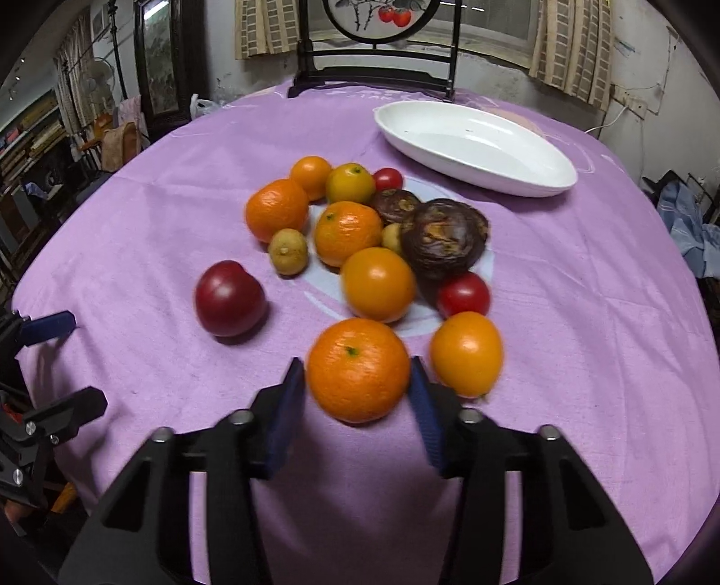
**Question:** Is the dark red plum at (229, 299) farther from the camera than the empty white oval dish at (476, 144)?
**Answer:** No

**Question:** I need to know which of the point at (538, 285) and the point at (371, 141) is farther from the camera.
**Answer:** The point at (371, 141)

**Question:** Distance of the point at (397, 349) from camera < 20 centimeters?
**Answer:** Yes

**Question:** For my depth test, please say which of the point at (240, 186) and the point at (237, 111) is the farther object.
**Answer:** The point at (237, 111)

**Question:** How much distance separates the camera from the point at (488, 231) (centimetres)?
**Answer:** 12.8 centimeters

**Question:** How far is it from the point at (366, 345) over to the point at (371, 141) (centimetres)?
**Answer:** 27.8 centimeters

**Question:** Quick one: depth of the point at (366, 345) (centimetres)?
**Answer:** 10.4 centimeters

**Question:** How far is it from the empty white oval dish at (476, 144) over to the dark red plum at (229, 299) (centimetres)?
**Answer:** 35.1 centimeters

